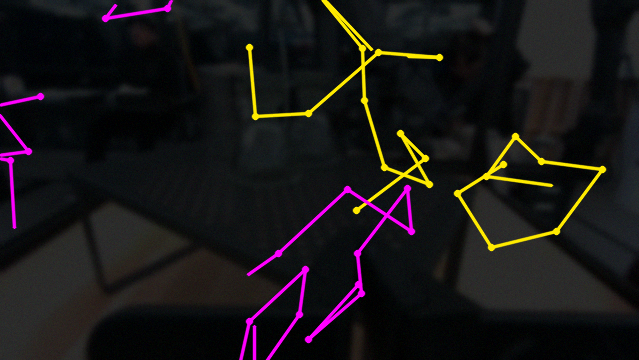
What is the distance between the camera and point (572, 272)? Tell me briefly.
0.447 m from the camera.
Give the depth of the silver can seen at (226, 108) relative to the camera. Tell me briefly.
Around 0.343 m.
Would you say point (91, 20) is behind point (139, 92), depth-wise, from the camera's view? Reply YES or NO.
YES
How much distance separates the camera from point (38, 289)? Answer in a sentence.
Point (38, 289) sits about 0.349 m away.
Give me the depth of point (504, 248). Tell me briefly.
Maybe 0.500 m.
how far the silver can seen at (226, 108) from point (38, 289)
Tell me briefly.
Around 0.282 m, point to point.
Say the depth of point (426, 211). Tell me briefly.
Close to 0.224 m.
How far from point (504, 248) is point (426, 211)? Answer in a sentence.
The distance is about 0.358 m.
